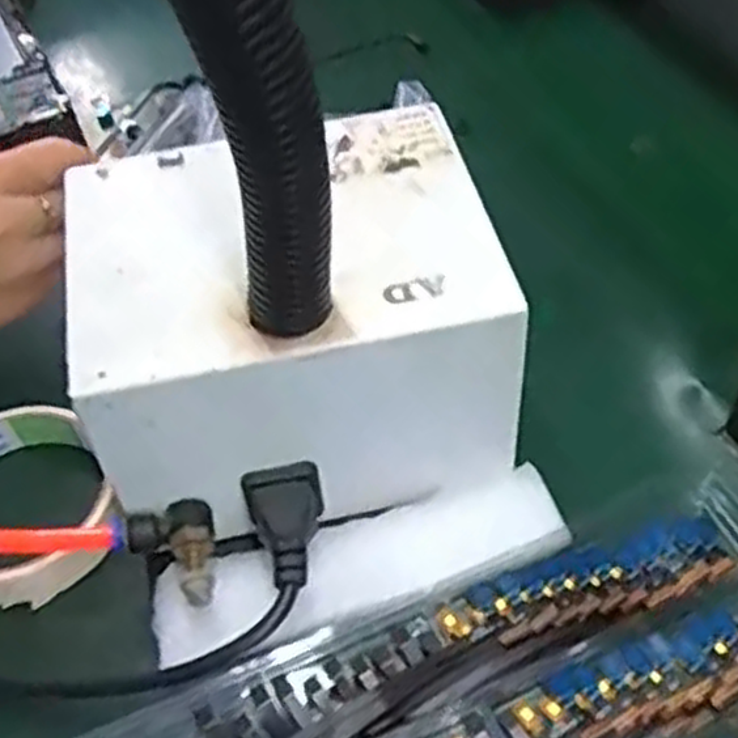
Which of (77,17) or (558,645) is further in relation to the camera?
(77,17)

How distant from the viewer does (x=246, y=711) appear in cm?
32.3

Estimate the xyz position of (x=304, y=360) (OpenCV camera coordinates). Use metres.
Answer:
(-0.022, -0.002, 0.316)

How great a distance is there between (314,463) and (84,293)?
0.10 m

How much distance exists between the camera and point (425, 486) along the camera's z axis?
378 millimetres

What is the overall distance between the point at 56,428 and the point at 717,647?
29.3 centimetres

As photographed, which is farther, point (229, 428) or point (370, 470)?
point (370, 470)

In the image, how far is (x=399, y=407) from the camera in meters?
0.34

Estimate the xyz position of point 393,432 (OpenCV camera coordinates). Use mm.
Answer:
(9, 24, 354)

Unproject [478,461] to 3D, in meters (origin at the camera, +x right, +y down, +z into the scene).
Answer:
(0.042, 0.036, 0.368)

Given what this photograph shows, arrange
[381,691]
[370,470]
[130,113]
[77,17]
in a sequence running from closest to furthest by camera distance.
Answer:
[381,691], [370,470], [130,113], [77,17]

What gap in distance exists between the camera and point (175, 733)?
1.055 ft

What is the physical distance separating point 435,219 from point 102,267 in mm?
119

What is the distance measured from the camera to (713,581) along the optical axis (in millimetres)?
351

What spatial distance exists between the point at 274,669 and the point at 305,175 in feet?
0.56

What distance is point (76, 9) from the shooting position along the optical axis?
0.70 m

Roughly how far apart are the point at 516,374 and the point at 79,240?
165mm

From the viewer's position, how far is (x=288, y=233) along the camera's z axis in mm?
285

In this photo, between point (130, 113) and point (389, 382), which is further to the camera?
point (130, 113)

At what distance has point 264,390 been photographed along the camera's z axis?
1.061 feet

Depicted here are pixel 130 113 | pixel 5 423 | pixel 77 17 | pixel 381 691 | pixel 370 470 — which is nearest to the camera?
pixel 381 691

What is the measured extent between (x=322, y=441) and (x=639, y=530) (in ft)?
0.42

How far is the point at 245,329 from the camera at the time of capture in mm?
319
